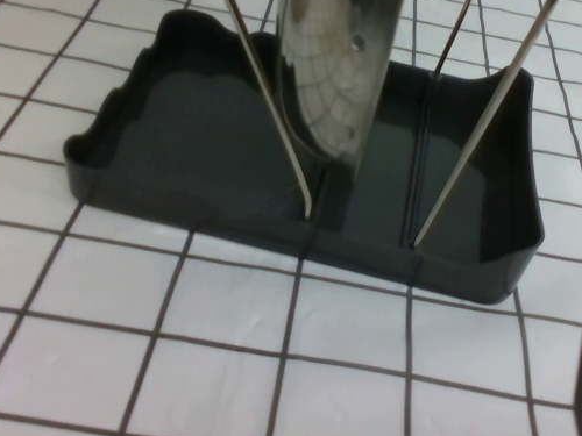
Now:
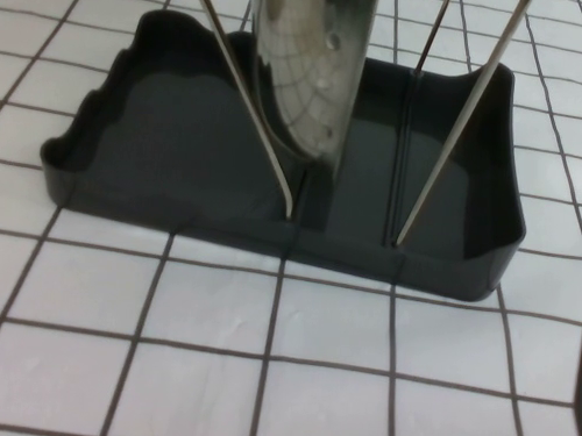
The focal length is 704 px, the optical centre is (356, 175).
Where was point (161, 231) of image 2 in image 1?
[180, 229]
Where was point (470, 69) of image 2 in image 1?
[489, 72]
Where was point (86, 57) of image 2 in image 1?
[108, 55]
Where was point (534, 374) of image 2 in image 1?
[551, 379]
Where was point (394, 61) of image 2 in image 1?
[412, 63]
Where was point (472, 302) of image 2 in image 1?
[488, 305]
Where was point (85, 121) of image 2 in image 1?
[107, 118]
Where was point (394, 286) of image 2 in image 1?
[410, 288]
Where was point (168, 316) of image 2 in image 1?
[187, 313]
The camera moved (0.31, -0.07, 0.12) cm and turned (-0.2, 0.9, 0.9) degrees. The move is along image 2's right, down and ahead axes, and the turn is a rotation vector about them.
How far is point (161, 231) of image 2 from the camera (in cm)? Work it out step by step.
In image 1: (180, 229)
Lens distortion: small
Without the rotation = (180, 229) rotated by (0.2, -0.9, -0.9) degrees = (169, 230)
Disparity in x = 169 - 161 = 8 px, too small to triangulate
Depth by eye ≈ 31.1 cm
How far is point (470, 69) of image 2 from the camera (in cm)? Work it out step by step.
In image 1: (489, 72)
Lens distortion: small
Without the rotation = (489, 72) rotated by (0.2, -0.9, -0.9) degrees = (476, 68)
Disparity in x = 476 - 470 = 6 px, too small to triangulate
Depth by eye ≈ 46.9 cm
